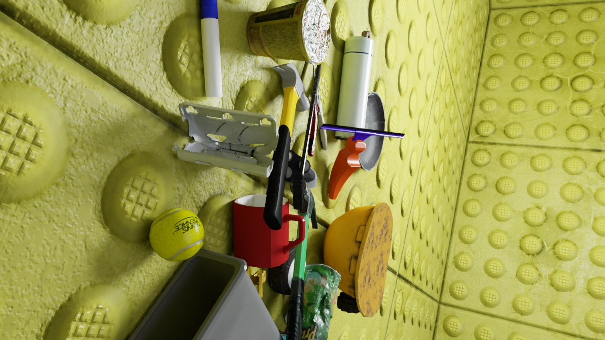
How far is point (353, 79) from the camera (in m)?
0.949
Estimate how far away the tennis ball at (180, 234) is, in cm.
54.2
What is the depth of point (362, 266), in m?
0.923
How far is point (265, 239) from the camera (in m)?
0.645
